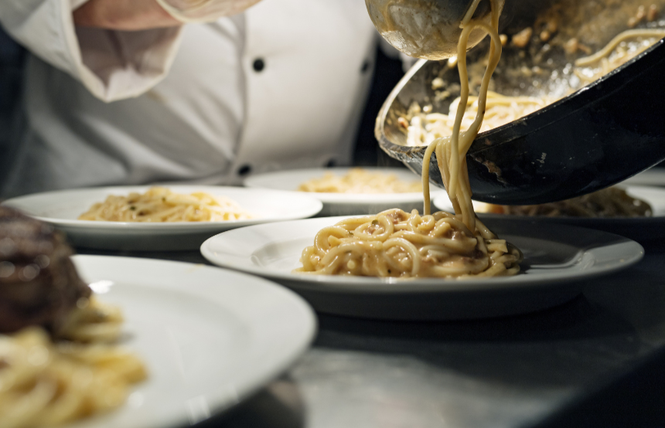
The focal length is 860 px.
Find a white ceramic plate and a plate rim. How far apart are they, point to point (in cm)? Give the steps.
White ceramic plate: pixel (430, 297), depth ~ 51.1 cm
Plate rim: pixel (420, 283), depth ~ 49.3 cm
Difference across the image ~ 1.2 cm
Depth difference = 51.1 - 49.3 = 1.8 cm
Distance = sqrt(difference across the image**2 + depth difference**2) = sqrt(1.2**2 + 1.8**2) = 2.2 cm
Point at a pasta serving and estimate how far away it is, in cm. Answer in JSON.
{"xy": [408, 247], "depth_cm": 62.0}
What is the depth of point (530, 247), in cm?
69.0
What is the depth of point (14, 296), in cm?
43.8
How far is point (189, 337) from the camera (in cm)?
46.6
